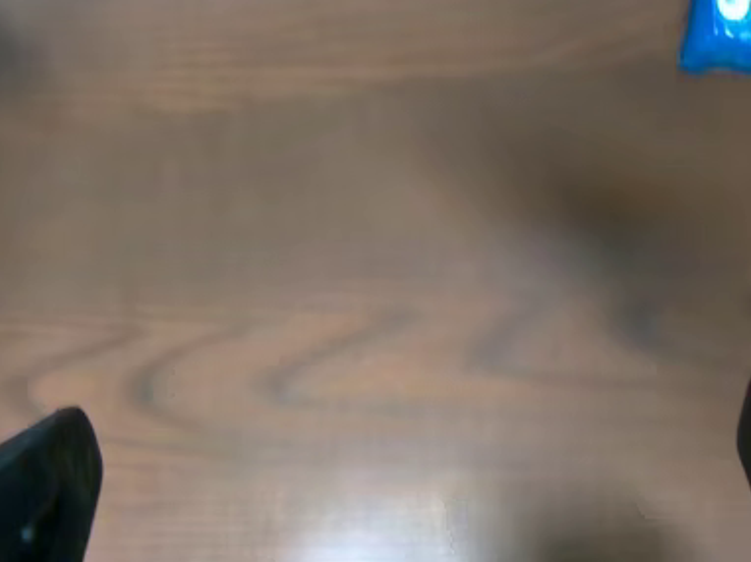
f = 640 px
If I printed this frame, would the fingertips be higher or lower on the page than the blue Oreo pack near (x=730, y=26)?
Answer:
lower
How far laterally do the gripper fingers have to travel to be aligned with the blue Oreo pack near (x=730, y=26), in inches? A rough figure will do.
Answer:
9 in to the right
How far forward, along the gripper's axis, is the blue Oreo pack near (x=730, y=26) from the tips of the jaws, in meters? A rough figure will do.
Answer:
approx. 0.38 m
